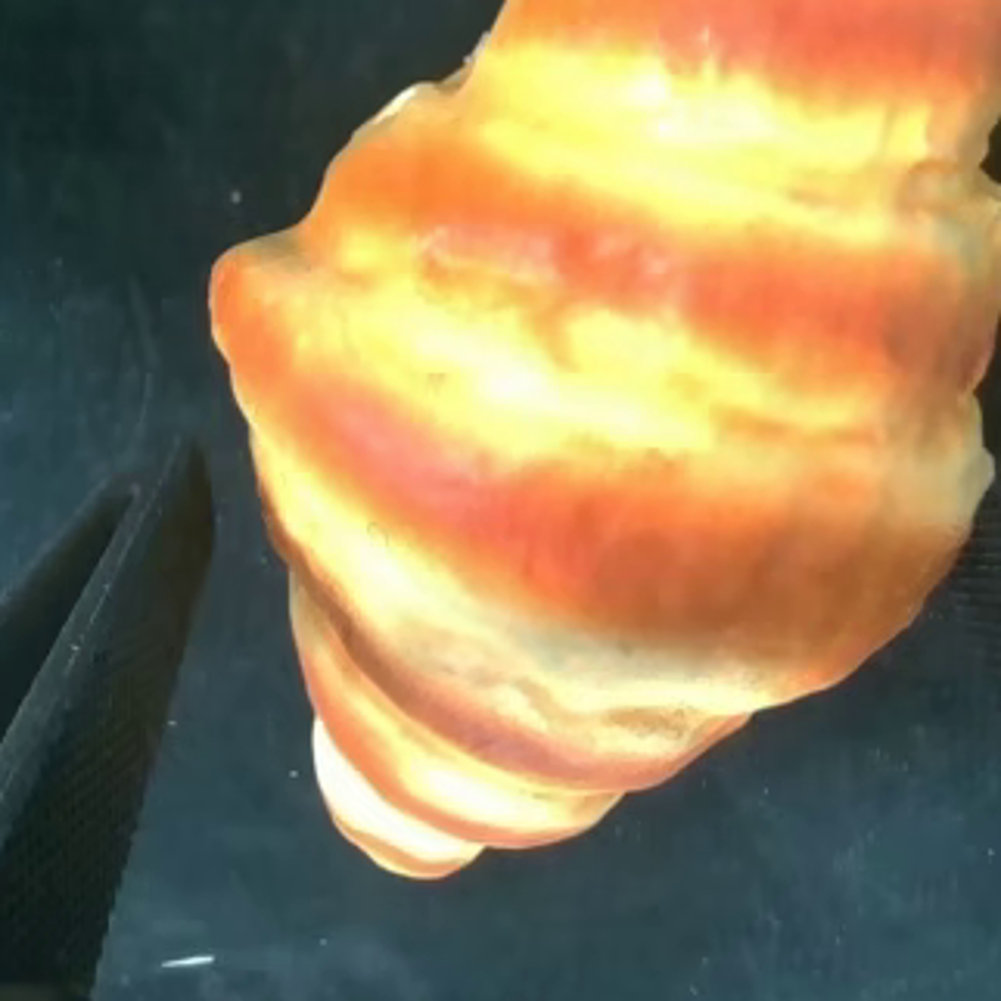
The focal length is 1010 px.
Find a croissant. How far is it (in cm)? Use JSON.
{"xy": [635, 380], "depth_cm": 8.3}
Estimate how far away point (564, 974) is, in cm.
20.4
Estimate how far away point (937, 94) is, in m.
0.082
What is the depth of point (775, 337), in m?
0.083
